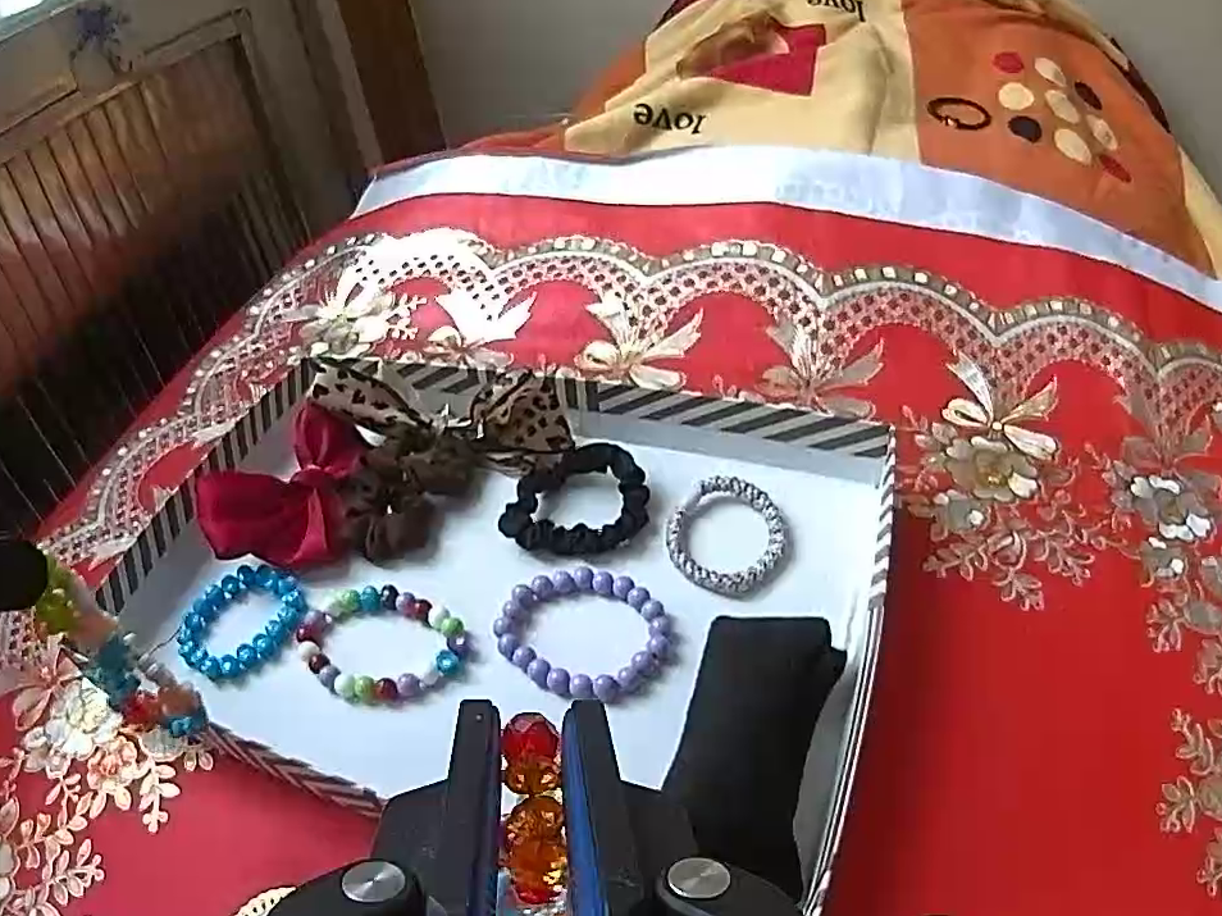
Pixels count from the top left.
To push the red patterned cloth at pixel x=1163, y=729 off the farther of the photo's left and right edges, which side of it do I poke, right or left?
[A] left
[B] right
B
Gust hitting the red patterned cloth at pixel x=1163, y=729 on its centre-facing side: would it move left or right in the photo?
[A] left
[B] right
B
Suppose the striped tray at pixel x=829, y=469 gets nudged to the left in the picture; would it end up more centred?
[A] no
[B] yes
B
